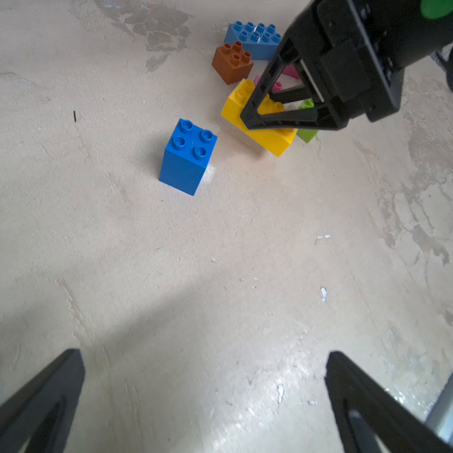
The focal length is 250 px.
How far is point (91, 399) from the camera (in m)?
0.138
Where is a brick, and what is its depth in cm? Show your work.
Location: (190, 148)
Opposite edges: (172, 186), (199, 127)
Span in the image = √((199 − 172)² + (186 − 127)²) = 65 px
True span ≈ 4.7 cm
Depth = focal length × true span / span in the image = 250 × 4.7 / 65 = 18.1 cm
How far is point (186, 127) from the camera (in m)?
0.184
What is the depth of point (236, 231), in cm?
20.6
